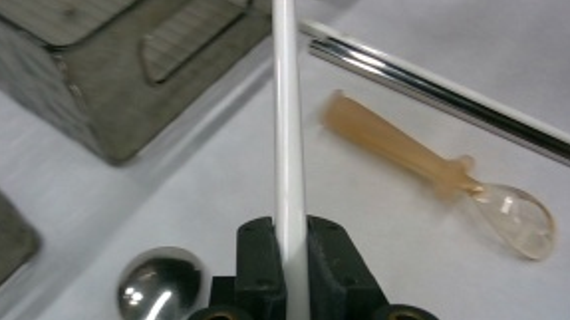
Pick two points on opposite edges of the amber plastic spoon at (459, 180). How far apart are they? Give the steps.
Actual span ≈ 12.7 cm
Edge pixels: (332, 97), (553, 242)
Span in pixels = √((553 - 332)² + (242 - 97)²) = 264 px
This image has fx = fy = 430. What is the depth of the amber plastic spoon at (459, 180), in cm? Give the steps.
Distance = focal length × actual span / span in pixels = 430 × 12.7 / 264 = 20.7 cm
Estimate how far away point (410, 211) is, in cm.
21.1
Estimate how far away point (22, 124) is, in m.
0.251
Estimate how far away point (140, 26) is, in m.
0.186
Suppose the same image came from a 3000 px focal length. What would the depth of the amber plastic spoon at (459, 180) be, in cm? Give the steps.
Distance = focal length × actual span / span in pixels = 3000 × 12.7 / 264 = 144.3 cm
